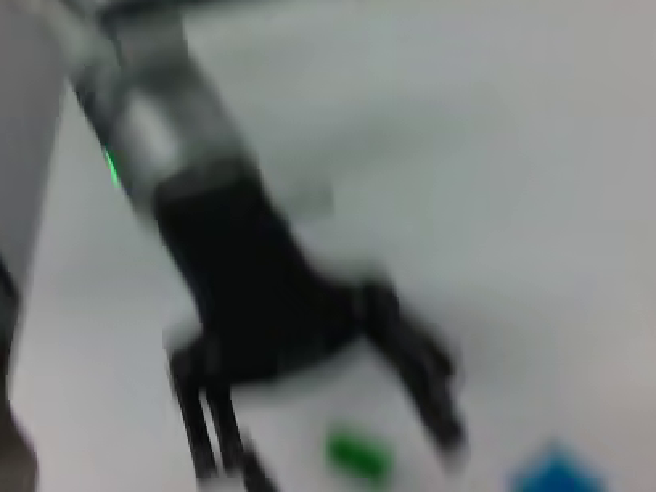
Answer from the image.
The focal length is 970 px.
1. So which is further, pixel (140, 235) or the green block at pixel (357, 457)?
pixel (140, 235)
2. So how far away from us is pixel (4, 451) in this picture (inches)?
54.6
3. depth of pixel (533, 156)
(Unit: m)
0.608
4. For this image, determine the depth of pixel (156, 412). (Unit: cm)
50.0
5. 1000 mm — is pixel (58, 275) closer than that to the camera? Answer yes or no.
Yes.
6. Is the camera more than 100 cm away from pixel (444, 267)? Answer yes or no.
No.
